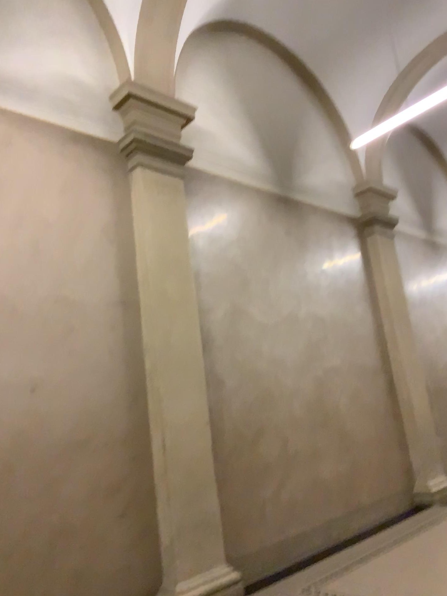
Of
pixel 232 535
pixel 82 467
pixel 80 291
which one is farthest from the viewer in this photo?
pixel 232 535

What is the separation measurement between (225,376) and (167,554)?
1.67 metres

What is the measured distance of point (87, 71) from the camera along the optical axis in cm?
497

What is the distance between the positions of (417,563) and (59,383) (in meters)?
3.36

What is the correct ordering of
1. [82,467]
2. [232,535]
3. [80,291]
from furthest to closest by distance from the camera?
[232,535], [80,291], [82,467]

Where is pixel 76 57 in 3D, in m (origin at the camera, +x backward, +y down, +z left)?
(-4.89, -2.37, 1.46)

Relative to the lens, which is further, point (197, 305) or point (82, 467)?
point (197, 305)

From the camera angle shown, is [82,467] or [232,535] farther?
[232,535]

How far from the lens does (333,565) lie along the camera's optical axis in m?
4.60

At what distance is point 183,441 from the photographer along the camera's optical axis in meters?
4.33

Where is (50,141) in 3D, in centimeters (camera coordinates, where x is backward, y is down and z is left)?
(-433, -136, 151)

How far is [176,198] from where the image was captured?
4898 mm

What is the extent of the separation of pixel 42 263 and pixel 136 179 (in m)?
1.32

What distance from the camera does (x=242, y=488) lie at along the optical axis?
4.87 meters

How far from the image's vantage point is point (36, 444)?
364 centimetres

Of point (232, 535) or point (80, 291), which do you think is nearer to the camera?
point (80, 291)

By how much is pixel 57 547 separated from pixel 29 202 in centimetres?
263

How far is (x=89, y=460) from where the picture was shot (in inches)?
153

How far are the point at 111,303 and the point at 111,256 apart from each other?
1.45ft

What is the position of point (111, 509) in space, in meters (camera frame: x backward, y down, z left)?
(-3.91, 1.65, 0.88)

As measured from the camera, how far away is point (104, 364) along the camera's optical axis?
4.19 meters

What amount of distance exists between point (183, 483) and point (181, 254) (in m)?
2.07

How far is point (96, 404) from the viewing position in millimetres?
4055
